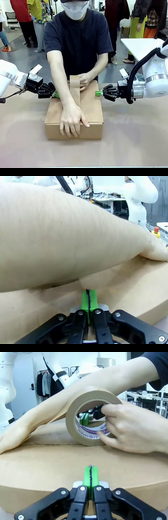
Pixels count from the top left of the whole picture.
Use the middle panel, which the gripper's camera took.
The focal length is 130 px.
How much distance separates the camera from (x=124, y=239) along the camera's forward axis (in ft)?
0.458

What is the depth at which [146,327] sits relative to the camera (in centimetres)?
7.9

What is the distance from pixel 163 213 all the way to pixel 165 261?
3051 mm

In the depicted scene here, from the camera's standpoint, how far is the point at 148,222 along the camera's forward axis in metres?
3.038

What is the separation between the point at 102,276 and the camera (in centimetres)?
20.5

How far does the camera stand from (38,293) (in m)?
0.184

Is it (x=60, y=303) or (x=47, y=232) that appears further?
(x=60, y=303)

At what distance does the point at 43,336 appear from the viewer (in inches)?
3.20

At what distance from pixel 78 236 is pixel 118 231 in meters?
0.053

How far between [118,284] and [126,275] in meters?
0.025

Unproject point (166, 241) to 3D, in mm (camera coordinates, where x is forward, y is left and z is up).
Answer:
(797, -613, 142)

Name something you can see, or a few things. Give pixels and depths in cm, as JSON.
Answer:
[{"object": "box wall", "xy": [137, 287], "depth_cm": 17.9}]

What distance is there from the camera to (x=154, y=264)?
217 mm

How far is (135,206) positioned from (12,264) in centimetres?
71.0

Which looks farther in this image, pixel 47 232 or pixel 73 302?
pixel 73 302

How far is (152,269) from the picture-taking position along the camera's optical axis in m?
0.207

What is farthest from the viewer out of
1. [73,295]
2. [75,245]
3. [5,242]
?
[73,295]

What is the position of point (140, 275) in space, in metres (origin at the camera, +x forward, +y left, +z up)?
(0.201, -0.098, -0.025)
